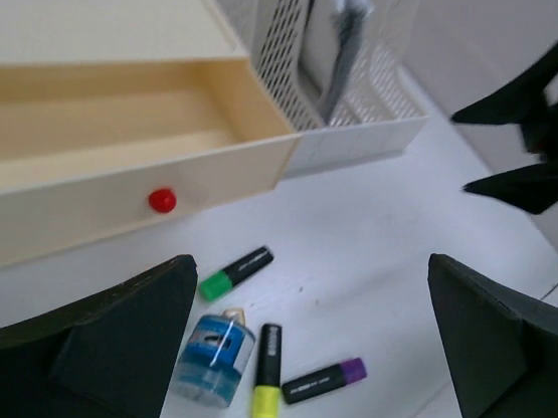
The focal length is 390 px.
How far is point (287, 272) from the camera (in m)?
0.523
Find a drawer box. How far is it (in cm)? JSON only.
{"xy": [97, 136], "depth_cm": 32.7}
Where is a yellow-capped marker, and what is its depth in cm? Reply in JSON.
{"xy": [268, 362], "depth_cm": 43.6}
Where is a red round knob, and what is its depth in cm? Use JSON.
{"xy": [162, 199], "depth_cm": 27.7}
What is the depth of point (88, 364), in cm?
8.4
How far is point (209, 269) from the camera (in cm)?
48.2
